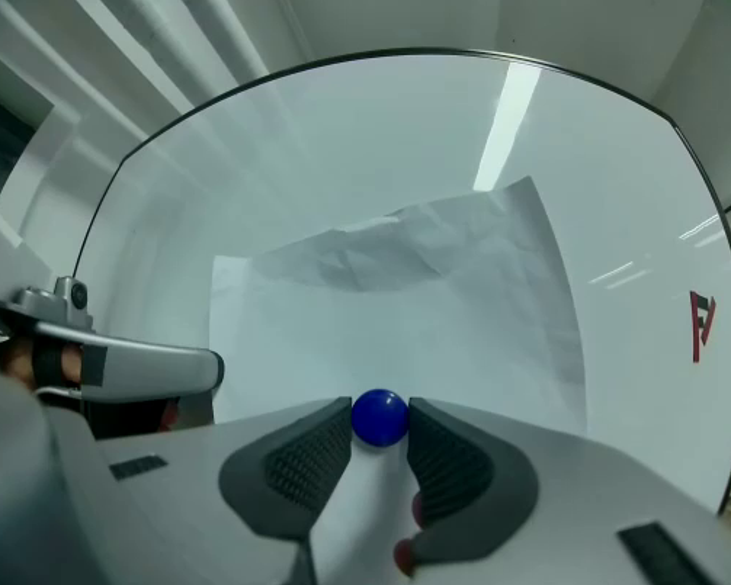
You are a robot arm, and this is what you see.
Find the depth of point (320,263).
13.3 centimeters
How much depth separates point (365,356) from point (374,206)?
2.6 centimeters
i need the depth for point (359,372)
11.4 centimeters
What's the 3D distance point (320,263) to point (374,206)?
5.3 centimeters
